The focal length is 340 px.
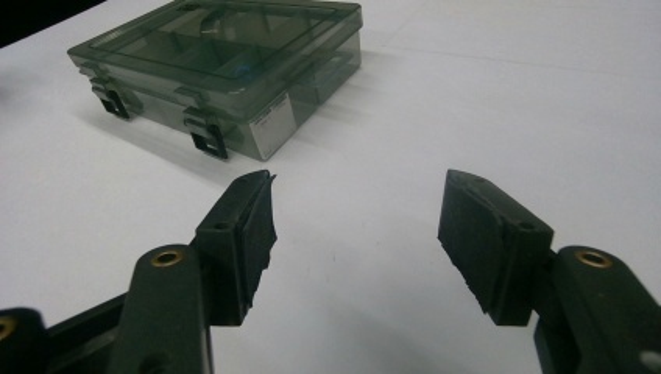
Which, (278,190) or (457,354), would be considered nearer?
(457,354)

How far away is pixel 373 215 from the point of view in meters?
0.172

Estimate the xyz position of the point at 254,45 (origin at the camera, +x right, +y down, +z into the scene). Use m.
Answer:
(-0.052, -0.098, 0.234)

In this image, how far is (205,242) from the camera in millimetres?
71

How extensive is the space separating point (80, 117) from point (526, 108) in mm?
347

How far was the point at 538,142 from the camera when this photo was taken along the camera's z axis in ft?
0.620

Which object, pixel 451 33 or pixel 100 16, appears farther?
pixel 100 16

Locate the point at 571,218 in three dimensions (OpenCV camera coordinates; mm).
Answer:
(110, 15, 154)

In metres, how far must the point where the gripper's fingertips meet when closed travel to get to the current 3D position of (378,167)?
0.087

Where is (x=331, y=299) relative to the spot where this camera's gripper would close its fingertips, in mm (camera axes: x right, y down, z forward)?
(-8, 42, 34)

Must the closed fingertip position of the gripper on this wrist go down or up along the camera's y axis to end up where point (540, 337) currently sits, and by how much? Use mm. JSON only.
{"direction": "down", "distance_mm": 25}

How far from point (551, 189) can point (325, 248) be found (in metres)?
0.115

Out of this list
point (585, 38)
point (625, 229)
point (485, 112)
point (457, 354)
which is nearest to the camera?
point (457, 354)

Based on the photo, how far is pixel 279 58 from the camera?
0.198 meters

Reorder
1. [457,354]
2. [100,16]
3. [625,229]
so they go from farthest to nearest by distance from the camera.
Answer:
[100,16], [625,229], [457,354]

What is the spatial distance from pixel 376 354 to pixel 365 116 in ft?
0.494

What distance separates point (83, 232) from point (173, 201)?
0.054 meters

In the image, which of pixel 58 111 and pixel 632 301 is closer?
pixel 632 301

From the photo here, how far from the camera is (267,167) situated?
0.688ft

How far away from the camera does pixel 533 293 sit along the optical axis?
0.073 metres

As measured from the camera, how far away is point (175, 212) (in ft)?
0.641

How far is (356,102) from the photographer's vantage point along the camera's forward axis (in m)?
0.242

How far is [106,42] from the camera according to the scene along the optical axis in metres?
0.271

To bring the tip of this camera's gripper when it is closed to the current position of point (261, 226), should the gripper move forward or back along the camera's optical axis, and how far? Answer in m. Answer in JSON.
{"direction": "back", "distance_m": 0.022}

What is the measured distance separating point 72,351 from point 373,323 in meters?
0.103

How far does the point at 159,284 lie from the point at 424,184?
0.146 metres

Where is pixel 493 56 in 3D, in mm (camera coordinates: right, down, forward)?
(124, -98, 255)
